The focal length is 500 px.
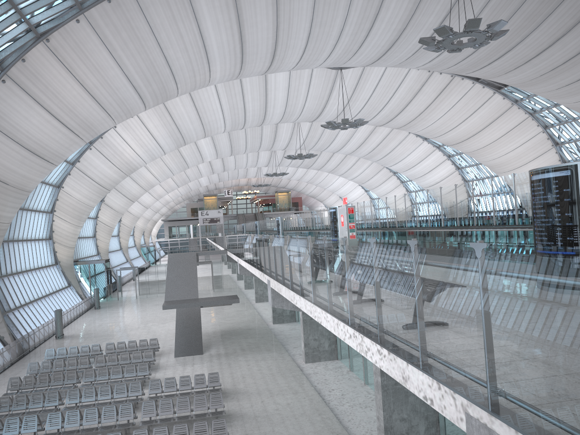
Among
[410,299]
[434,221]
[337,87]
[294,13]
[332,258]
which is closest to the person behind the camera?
[410,299]

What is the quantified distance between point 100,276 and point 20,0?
114 ft

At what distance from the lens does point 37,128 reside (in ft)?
83.2

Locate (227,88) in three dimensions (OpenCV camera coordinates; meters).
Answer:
(-5.23, -10.78, 42.01)

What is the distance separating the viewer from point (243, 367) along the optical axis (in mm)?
22669

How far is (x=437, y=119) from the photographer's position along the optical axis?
4968 cm

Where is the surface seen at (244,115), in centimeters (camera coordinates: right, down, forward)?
(-413, -939, 4612)

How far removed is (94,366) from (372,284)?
21.0 meters

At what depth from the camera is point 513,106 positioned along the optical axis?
154 ft

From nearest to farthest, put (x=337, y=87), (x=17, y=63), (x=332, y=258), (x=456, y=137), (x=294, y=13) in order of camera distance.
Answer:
(x=332, y=258) → (x=17, y=63) → (x=294, y=13) → (x=337, y=87) → (x=456, y=137)

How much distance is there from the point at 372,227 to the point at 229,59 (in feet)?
43.1

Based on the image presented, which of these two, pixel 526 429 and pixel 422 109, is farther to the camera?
pixel 422 109

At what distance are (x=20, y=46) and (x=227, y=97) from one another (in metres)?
22.5

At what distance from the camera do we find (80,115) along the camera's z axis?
26.6 metres

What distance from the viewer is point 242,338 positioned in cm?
2868

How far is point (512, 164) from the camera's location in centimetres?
5251

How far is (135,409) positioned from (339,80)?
1346 inches

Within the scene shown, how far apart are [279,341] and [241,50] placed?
16352 mm

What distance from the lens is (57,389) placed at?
64.8 ft

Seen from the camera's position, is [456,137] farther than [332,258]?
Yes

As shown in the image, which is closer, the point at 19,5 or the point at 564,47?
the point at 19,5

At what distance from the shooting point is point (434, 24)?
2916 cm

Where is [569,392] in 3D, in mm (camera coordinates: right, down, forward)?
(1347, 842, 2420)
